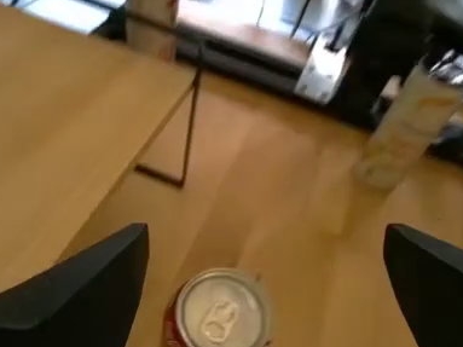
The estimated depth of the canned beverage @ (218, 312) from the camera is 216 mm.
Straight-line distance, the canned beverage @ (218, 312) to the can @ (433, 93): 296 mm.
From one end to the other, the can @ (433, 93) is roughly 159 mm.
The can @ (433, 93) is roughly 56 mm across.
